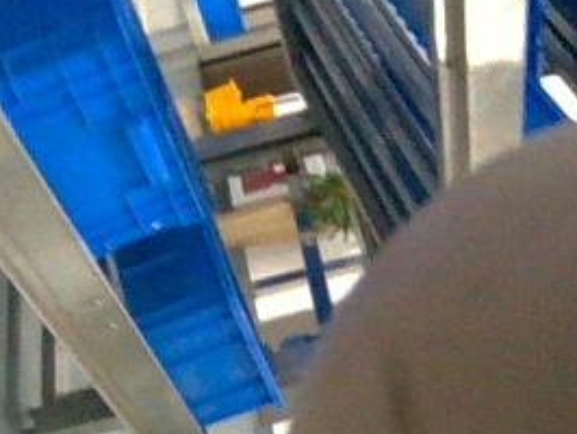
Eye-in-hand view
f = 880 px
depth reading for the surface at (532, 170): 87 mm
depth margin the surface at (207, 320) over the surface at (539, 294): 1224 mm
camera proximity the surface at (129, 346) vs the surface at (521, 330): the surface at (521, 330)
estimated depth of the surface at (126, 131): 1062 mm
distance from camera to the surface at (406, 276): 87 mm
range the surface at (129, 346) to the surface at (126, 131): 332 mm
